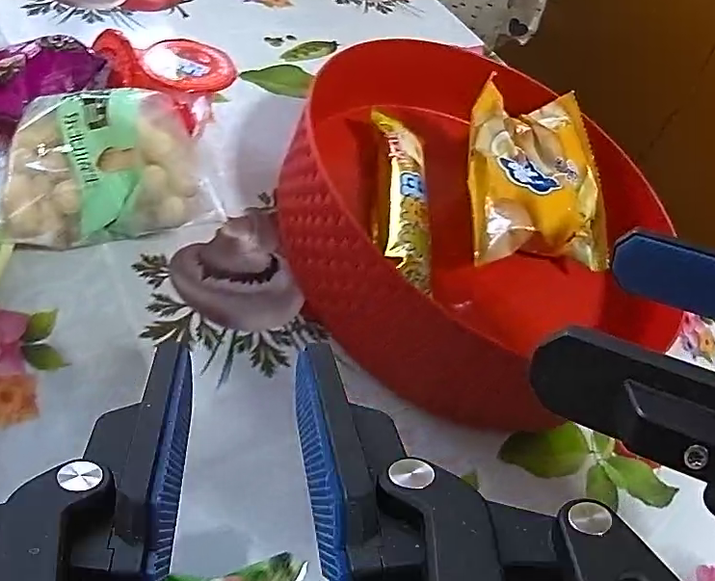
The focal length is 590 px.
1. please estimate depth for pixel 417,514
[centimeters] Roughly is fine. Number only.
8
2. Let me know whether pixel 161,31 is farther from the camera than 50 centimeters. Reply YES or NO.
NO
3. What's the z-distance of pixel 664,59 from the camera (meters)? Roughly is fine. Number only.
0.79
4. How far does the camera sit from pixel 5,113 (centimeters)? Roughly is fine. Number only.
19
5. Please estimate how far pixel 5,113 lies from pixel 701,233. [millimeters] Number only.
939
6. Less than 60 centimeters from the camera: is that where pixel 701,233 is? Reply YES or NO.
NO
